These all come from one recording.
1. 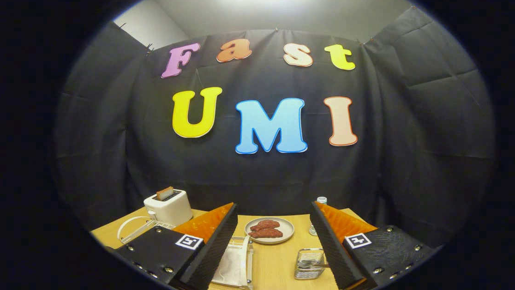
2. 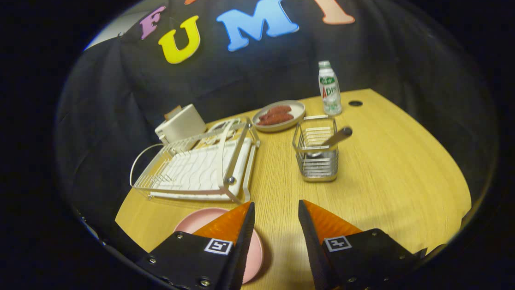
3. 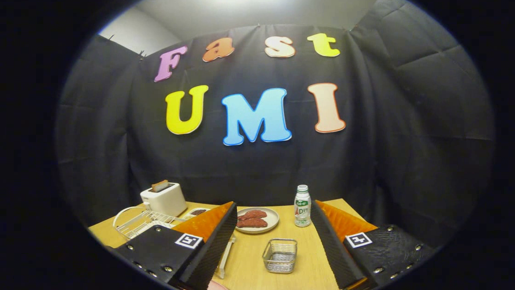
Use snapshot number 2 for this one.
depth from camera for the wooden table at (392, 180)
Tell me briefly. 0.174 m.
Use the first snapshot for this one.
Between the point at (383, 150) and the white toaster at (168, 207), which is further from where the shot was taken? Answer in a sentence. The point at (383, 150) is the more distant one.
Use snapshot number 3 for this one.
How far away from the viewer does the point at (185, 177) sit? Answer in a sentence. It's roughly 0.787 m from the lens.
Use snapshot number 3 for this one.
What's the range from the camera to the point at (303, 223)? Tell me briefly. Roughly 0.454 m from the viewpoint.
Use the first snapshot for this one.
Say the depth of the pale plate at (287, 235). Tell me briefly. Around 0.473 m.
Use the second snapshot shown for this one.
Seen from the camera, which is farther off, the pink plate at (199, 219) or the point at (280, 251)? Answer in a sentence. The pink plate at (199, 219) is further.
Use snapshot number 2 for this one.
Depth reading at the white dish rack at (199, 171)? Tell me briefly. 0.413 m or so.
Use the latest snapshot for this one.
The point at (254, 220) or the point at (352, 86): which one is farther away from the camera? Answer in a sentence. It would be the point at (352, 86).
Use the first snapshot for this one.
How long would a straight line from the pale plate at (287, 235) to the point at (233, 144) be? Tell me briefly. Around 0.524 m.
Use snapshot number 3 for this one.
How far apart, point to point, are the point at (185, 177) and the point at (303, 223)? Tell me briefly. roughly 0.672 m
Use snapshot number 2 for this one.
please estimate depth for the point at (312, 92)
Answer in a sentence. That's 0.621 m.
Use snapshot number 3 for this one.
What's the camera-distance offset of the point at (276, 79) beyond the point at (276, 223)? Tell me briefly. 0.226 m farther.
